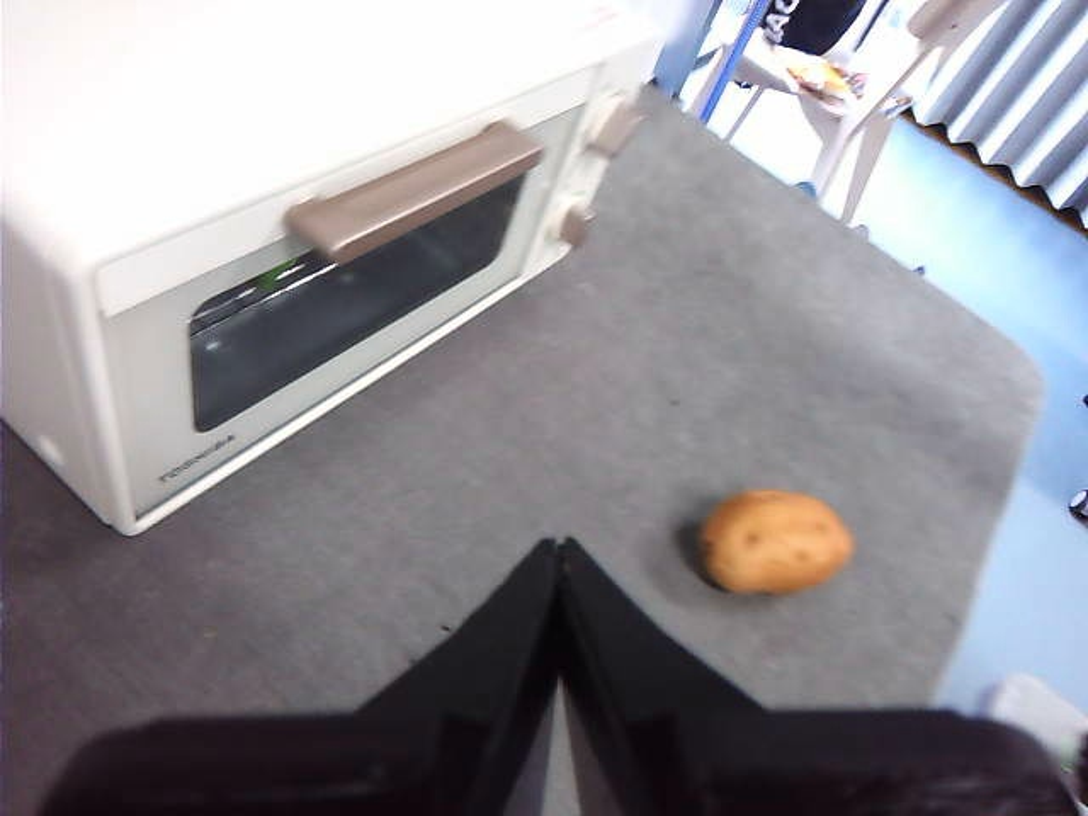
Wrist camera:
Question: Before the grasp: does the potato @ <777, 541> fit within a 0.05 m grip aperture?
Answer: No.

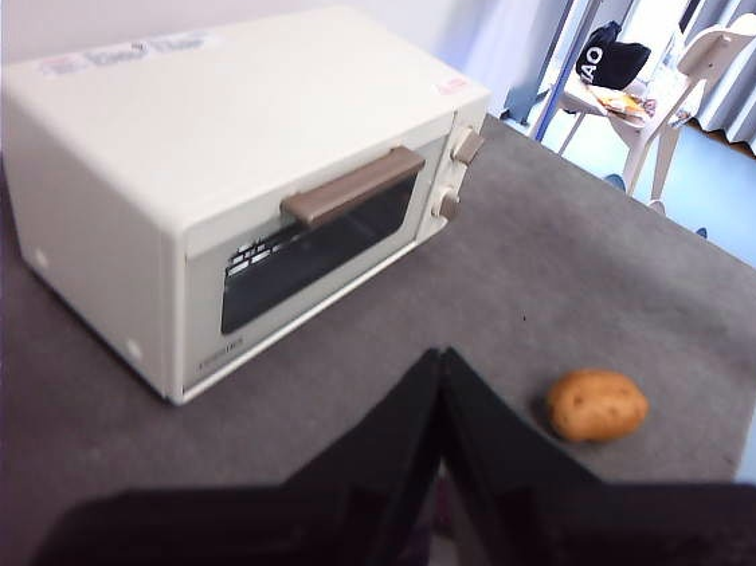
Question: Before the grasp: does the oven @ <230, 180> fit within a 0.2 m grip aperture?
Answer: No.

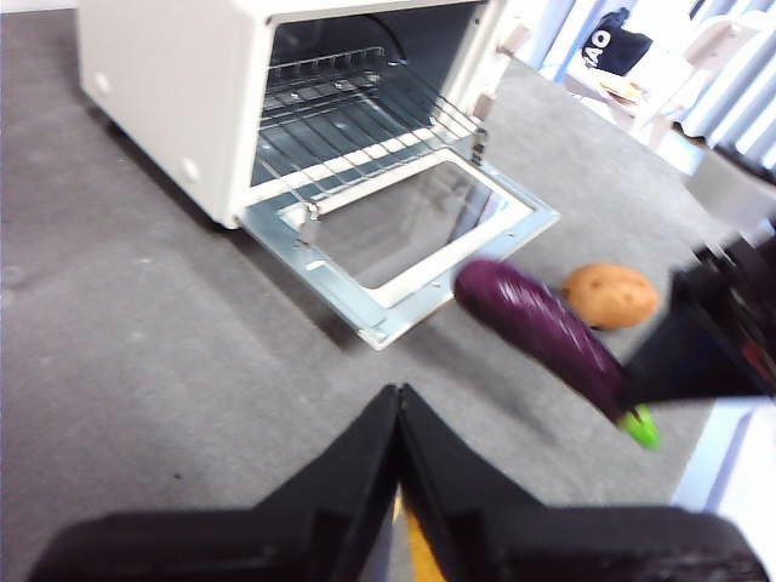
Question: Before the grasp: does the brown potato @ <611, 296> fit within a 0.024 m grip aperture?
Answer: No.

